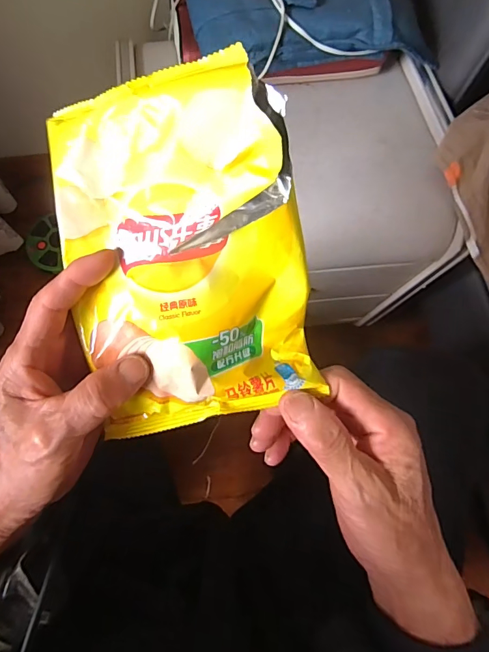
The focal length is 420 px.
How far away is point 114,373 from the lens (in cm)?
22.9

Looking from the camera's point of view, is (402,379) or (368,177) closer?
(402,379)

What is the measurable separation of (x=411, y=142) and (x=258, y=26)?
0.830 ft

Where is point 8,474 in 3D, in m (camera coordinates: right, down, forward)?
(-0.132, 0.080, 0.226)

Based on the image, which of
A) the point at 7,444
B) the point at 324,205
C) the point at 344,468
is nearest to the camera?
the point at 7,444

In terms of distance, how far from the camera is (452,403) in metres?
0.456

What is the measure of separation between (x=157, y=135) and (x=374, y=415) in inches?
7.75

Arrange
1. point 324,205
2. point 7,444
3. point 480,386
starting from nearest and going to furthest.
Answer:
point 7,444 → point 480,386 → point 324,205

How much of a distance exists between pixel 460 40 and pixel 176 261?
56.0 centimetres

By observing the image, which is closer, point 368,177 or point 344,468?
point 344,468

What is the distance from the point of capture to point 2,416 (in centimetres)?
21.9

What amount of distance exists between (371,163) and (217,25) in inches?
10.30

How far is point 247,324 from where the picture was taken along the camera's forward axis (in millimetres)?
245

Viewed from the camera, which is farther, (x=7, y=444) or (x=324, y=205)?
(x=324, y=205)

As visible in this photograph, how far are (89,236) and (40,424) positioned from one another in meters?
0.105

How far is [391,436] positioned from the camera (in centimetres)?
26.1

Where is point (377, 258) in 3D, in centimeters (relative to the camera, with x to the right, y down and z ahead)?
(17.1, -9.9, 58.8)

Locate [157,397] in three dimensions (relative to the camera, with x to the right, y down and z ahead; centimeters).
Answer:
(-5.5, 4.0, 25.0)

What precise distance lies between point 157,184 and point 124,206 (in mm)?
25

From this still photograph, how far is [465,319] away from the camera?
2.390 ft

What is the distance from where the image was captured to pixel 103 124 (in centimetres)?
20.2

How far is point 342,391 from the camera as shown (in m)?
0.266

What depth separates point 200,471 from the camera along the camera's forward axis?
0.848 metres
